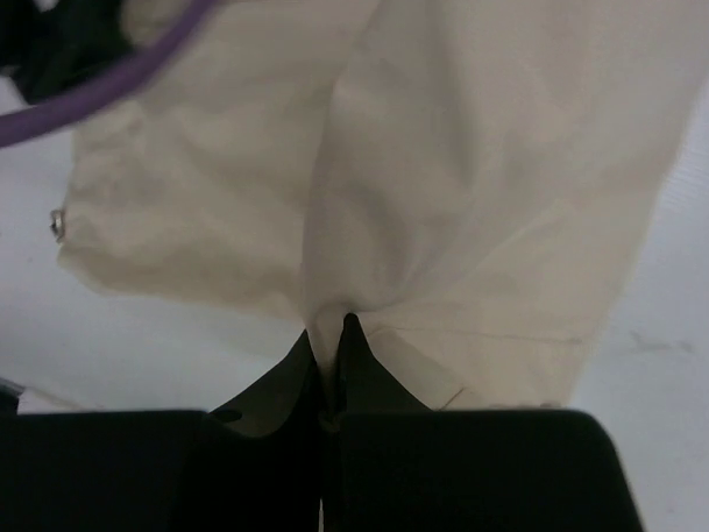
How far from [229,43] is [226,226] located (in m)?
0.119

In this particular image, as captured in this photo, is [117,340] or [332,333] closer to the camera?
[332,333]

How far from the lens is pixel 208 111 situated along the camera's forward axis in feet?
1.006

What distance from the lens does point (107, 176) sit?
32.5cm

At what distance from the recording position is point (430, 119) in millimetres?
280

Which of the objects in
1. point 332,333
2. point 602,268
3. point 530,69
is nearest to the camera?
point 332,333

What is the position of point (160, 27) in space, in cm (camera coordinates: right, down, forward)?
(-12.6, -15.5, 29.4)

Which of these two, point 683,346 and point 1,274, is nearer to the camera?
point 683,346

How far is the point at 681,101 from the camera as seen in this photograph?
28.3 centimetres

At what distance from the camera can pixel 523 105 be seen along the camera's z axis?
10.96 inches

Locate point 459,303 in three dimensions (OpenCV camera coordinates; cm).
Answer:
(7.1, 2.5, 31.0)

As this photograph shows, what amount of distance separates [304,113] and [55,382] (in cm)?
31.0

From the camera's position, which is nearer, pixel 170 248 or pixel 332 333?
pixel 332 333

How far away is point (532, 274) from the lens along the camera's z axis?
0.308 metres

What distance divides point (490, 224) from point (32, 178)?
336 mm

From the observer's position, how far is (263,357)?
1.170ft

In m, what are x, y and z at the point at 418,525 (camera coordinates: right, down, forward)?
(0.004, 0.017, 0.029)

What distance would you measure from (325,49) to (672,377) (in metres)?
0.331

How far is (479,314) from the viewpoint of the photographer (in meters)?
0.313

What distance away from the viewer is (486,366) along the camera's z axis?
322 millimetres

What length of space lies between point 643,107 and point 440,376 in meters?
0.216

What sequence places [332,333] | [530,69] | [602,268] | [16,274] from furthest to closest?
[16,274] > [602,268] > [530,69] > [332,333]

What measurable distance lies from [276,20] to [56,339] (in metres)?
0.305
